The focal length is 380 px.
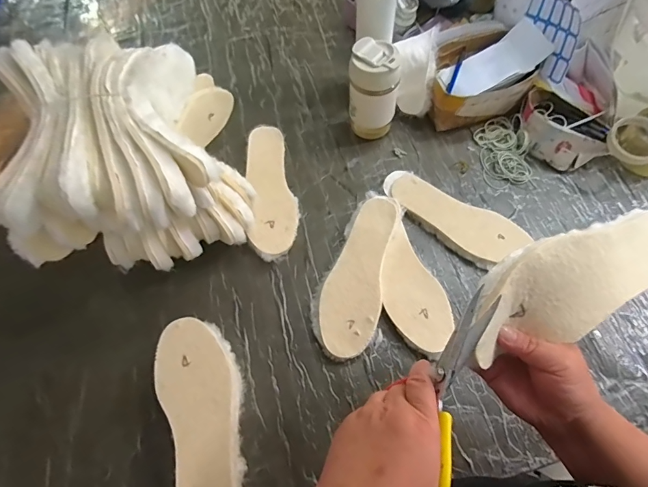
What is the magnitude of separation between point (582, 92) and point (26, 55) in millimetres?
862

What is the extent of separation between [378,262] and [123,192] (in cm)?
34.5

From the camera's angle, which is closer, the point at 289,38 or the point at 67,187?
the point at 67,187

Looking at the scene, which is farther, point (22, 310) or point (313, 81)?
point (313, 81)

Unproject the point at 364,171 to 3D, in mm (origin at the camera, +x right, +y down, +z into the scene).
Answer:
(75, -129, 696)

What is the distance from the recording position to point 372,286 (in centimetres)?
56.4

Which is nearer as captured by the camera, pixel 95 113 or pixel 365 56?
pixel 95 113

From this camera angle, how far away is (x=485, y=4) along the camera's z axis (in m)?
0.825

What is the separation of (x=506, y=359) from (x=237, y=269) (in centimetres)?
42.7

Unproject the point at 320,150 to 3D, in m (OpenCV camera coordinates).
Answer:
(-0.004, -0.170, 0.718)

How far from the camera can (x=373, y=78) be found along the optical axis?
0.603 metres

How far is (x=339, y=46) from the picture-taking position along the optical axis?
82.9 centimetres

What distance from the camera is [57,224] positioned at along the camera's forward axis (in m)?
0.482

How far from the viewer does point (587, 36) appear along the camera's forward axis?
2.184ft

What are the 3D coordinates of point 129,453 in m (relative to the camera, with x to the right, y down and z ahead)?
(-0.252, 0.275, 0.503)

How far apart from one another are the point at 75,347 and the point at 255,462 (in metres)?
0.305

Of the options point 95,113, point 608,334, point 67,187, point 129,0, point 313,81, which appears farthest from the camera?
point 129,0

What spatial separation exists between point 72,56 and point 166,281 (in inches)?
12.17

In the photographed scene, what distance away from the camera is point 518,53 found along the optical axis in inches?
26.64

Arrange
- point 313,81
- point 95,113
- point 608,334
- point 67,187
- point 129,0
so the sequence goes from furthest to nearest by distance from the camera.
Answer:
point 129,0 > point 313,81 > point 608,334 > point 95,113 > point 67,187

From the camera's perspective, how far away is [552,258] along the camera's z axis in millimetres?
280

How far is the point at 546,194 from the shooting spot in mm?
646

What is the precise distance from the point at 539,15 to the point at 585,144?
238mm
